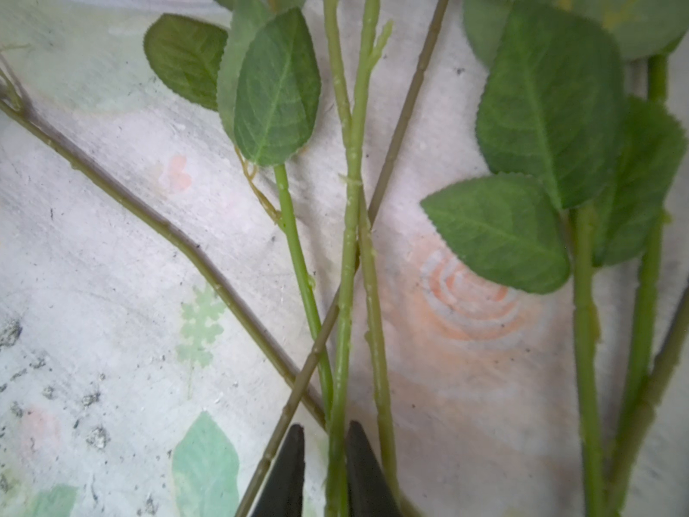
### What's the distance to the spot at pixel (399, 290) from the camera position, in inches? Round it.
I'd say 5 in.

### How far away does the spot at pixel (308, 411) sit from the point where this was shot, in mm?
Approximately 111 mm.

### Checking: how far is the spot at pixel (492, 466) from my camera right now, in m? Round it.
It's 0.10 m away.

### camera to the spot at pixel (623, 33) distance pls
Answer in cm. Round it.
It's about 9 cm away.

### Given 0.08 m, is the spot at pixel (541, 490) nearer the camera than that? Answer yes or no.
no

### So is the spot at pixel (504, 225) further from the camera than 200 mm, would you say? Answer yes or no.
no

